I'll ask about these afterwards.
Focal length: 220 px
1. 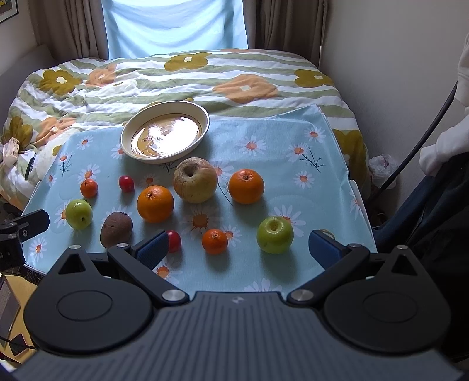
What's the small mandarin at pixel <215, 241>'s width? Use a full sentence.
A gripper closing on the small mandarin at pixel <215, 241> needs an opening of about 4 cm.

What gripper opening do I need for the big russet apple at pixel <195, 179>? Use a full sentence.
For the big russet apple at pixel <195, 179>, the width is 7 cm.

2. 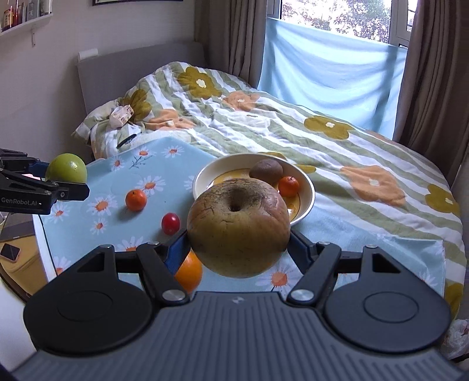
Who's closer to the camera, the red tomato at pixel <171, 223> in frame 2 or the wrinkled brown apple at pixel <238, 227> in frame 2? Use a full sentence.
Between the red tomato at pixel <171, 223> in frame 2 and the wrinkled brown apple at pixel <238, 227> in frame 2, the lens is nearest to the wrinkled brown apple.

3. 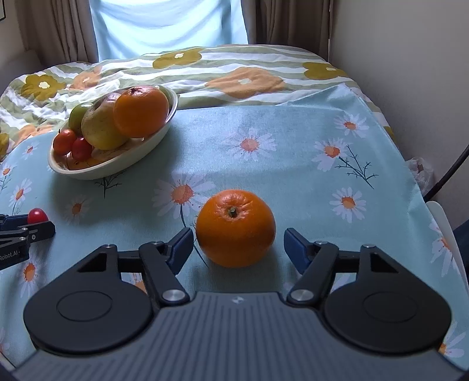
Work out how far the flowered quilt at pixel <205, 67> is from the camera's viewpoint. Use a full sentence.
Relative to the camera, the flowered quilt at pixel <205, 67> sits at a depth of 86 cm.

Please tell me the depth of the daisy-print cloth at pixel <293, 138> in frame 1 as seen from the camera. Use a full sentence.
The picture puts the daisy-print cloth at pixel <293, 138> in frame 1 at a depth of 46 cm.

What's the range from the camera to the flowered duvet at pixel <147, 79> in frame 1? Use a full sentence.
The distance between the lens and the flowered duvet at pixel <147, 79> in frame 1 is 101 cm.

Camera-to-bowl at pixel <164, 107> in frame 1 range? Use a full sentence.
The estimated depth of the bowl at pixel <164, 107> in frame 1 from the camera is 50 cm.

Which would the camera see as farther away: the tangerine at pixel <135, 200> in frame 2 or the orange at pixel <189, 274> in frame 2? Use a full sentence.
Of the two, the tangerine at pixel <135, 200> in frame 2 and the orange at pixel <189, 274> in frame 2, the farther is the tangerine.

